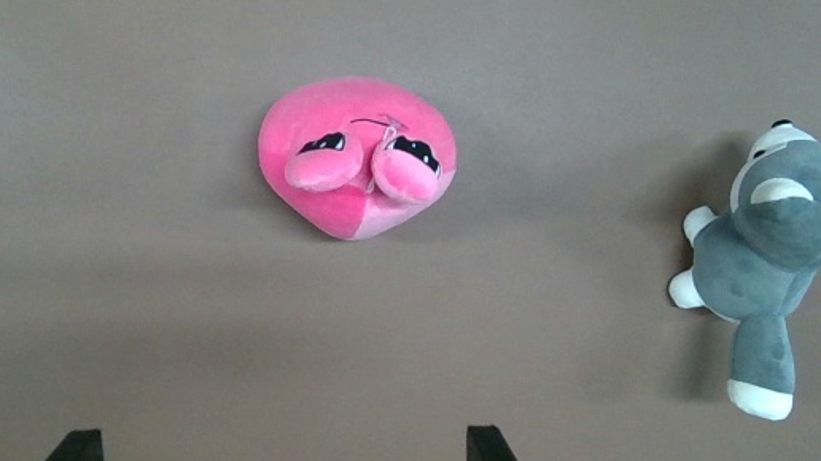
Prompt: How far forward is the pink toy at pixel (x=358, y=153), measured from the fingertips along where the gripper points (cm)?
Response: around 31.1 cm

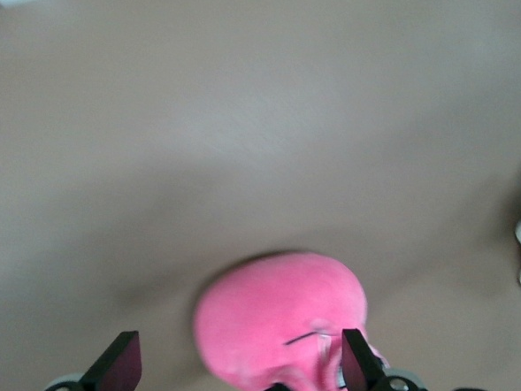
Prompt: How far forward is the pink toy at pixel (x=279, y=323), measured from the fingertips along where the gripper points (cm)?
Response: around 13.1 cm

